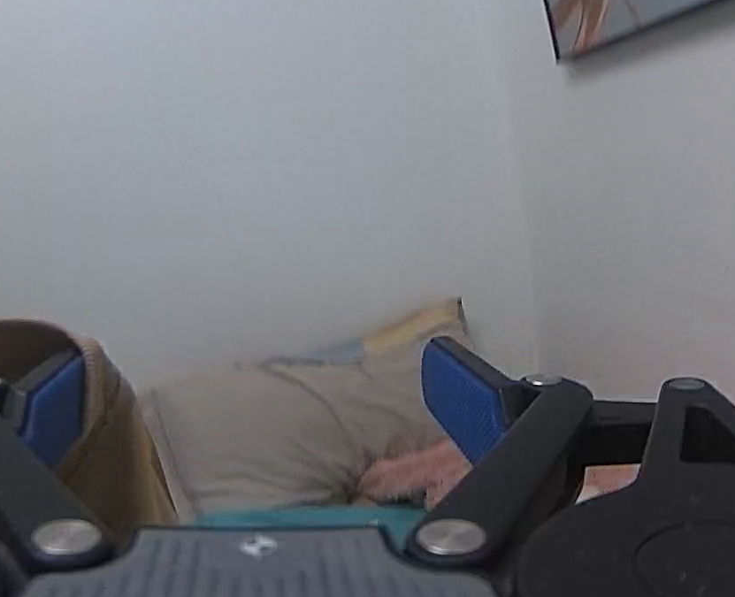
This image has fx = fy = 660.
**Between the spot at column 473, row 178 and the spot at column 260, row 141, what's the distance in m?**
0.48m

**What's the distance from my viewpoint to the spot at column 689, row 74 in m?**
0.82m

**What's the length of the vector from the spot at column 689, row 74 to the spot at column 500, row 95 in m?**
0.64m

